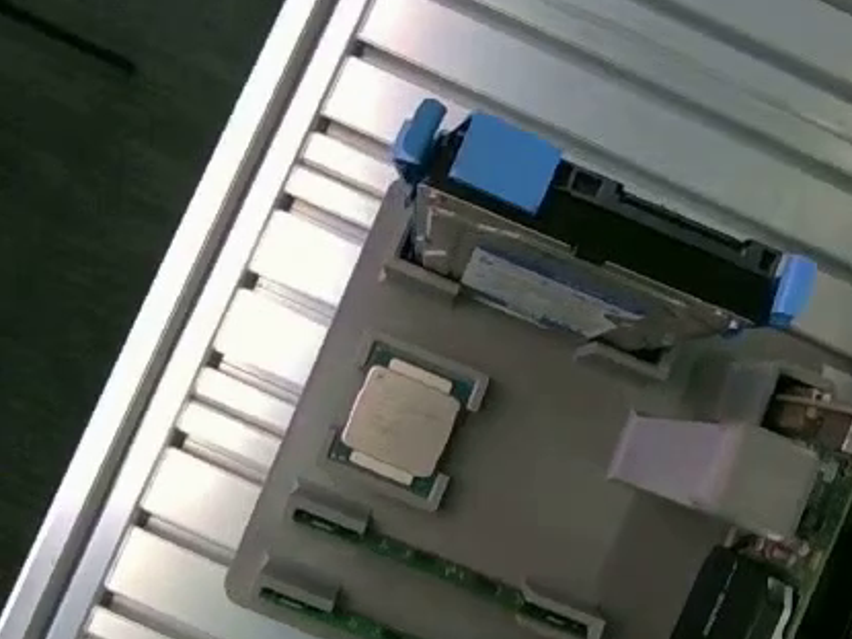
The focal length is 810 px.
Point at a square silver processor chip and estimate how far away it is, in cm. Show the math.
Location: (405, 414)
Opposite edges: (380, 471), (422, 370)
Size in pixels = √((422 − 380)² + (471 − 370)²) = 109 px
Physical size ≈ 4.7 cm
Distance = focal length × physical size / size in pixels = 810 × 4.7 / 109 = 34.9 cm
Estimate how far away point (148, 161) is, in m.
1.22
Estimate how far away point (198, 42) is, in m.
1.23
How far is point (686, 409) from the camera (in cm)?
37.0
